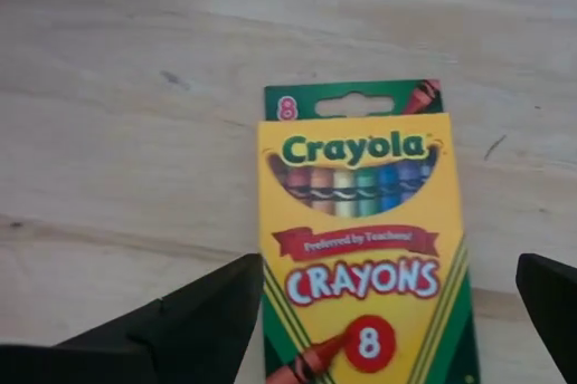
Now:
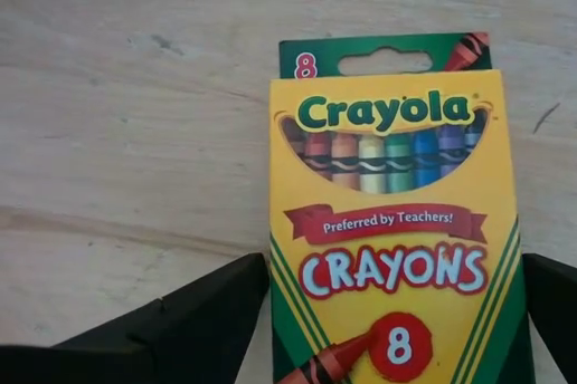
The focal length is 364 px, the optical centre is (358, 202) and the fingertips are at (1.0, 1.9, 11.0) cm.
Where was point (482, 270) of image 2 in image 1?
[435, 278]
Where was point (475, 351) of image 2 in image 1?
[431, 344]
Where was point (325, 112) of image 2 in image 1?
[305, 149]
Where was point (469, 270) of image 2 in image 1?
[425, 279]
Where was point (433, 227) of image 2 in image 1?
[395, 244]
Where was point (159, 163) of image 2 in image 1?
[166, 183]
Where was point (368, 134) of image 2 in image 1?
[341, 168]
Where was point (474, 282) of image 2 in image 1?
[429, 289]
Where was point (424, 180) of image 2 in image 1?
[387, 205]
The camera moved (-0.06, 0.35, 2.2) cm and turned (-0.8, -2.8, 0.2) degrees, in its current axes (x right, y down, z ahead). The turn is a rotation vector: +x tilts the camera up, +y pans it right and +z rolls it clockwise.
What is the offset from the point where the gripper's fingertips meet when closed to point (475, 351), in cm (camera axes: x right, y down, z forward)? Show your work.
In image 1: (431, 344)
Lens distortion: small
Without the rotation = (431, 344) rotated by (0.8, 2.8, -0.2) degrees = (450, 339)
Disparity in x = 450 - 475 = -25 px
Pixels from centre = 450 - 358 = 92 px
Depth = (focal length × move right - pixels from centre × move ahead) / disparity = (364 × (-0.06) - 92 × 2.2) / (-25) = (-21.84 - 202.4) / (-25) = -224.24 / (-25) = 9.0 cm
Right of the camera = (x - centre x) × depth / focal length = (475 - 358) × 9.0 / 364 = 2.9 cm
Down from the camera = (y - centre y) × depth / focal length = (351 - 202) × 9.0 / 364 = 3.7 cm
Offset = (right, down, depth) - fingertips = (2.9, 3.7, 9.0) - (1.0, 1.9, 11.0) = (1.9, 1.8, -2.0) cm
Between the fingers? maybe
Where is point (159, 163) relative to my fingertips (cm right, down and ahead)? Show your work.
In image 1: (166, 183)
Lens distortion: small
Without the rotation = (166, 183) rotated by (0.8, 2.8, -0.2) degrees = (188, 179)
Disparity in x = 188 - 159 = 29 px
Pixels from centre = 188 - 358 = -170 px
Depth = (focal length × move right - pixels from centre × move ahead) / disparity = (364 × (-0.06) - (-170) × 2.2) / 29 = (-21.84 - (-374)) / 29 = 352.16 / 29 = 12.1 cm
Right of the camera = (x - centre x) × depth / focal length = (159 - 358) × 12.1 / 364 = -6.6 cm
Down from the camera = (y - centre y) × depth / focal length = (163 - 202) × 12.1 / 364 = -1.3 cm
Offset = (right, down, depth) - fingertips = (-6.6, -1.3, 12.1) - (1.0, 1.9, 11.0) = (-7.6, -3.2, 1.1) cm
Between the fingers? no
